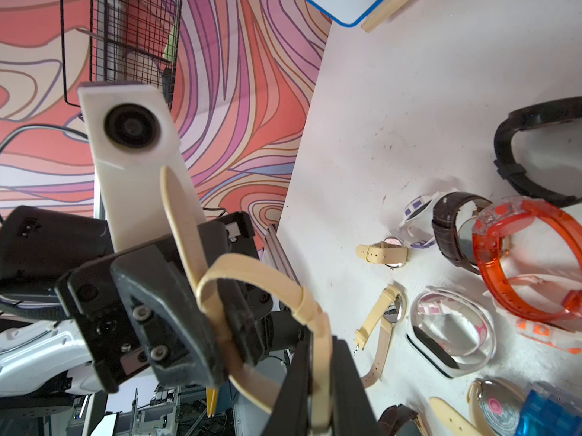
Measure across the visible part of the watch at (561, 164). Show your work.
Real size ≈ 6.4 cm
Edges: (549, 101), (570, 205)
Size in pixels = √((570 − 549)² + (205 − 101)²) = 106 px
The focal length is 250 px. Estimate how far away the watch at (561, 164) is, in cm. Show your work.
Distance from the camera = focal length × real size / size in pixels = 250 × 6.4 / 106 = 15.1 cm
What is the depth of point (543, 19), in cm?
19.9
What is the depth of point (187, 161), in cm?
57.6
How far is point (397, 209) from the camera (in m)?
0.31
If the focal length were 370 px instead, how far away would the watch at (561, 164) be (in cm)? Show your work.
Distance from the camera = focal length × real size / size in pixels = 370 × 6.4 / 106 = 22.3 cm
